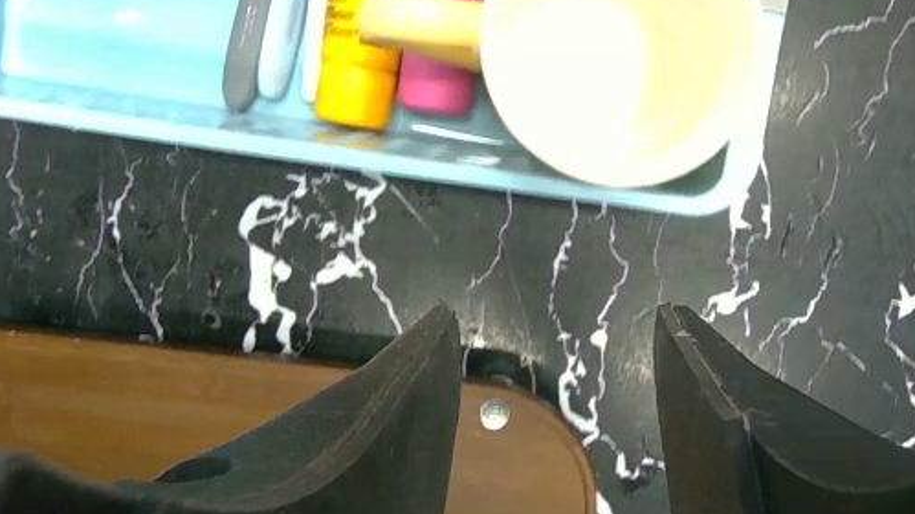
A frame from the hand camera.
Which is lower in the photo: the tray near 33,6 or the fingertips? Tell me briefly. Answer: In the photo, the fingertips appear lower than the tray near 33,6.
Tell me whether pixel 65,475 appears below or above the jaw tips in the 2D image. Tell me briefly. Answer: In the 2D image, pixel 65,475 is below the jaw tips.
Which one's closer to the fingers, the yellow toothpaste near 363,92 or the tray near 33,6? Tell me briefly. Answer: It's the yellow toothpaste that's closer.
